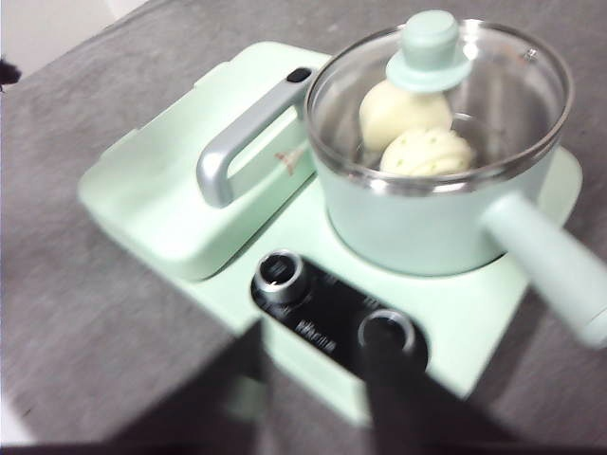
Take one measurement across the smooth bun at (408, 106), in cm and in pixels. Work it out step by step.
Actual size ~ 5.9 cm
Endpoints: (359, 123), (441, 95)
Size in the image = sqrt((441 - 359)**2 + (123 - 95)**2) = 87 px
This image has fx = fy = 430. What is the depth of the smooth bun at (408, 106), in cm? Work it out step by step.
Distance = focal length * actual size / size in the image = 430 * 5.9 / 87 = 29.2 cm
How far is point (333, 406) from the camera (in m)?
0.258
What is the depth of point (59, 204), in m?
0.500
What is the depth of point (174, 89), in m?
0.617
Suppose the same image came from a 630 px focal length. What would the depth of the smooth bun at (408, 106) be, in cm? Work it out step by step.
Distance = focal length * actual size / size in the image = 630 * 5.9 / 87 = 42.7 cm
